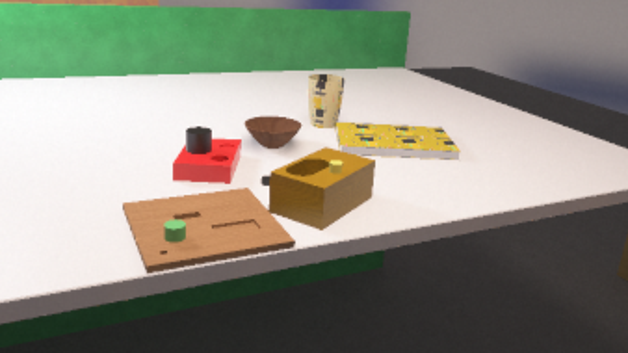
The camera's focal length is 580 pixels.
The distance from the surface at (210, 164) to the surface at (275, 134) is 186 millimetres.
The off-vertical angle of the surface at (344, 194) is 0°.
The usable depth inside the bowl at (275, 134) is 43 millimetres.
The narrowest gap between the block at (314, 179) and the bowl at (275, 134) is 157 millimetres.
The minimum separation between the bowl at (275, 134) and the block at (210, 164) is 36 millimetres.
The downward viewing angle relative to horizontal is 22°.
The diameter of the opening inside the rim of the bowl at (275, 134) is 109 millimetres.
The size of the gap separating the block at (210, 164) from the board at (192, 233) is 48 millimetres.
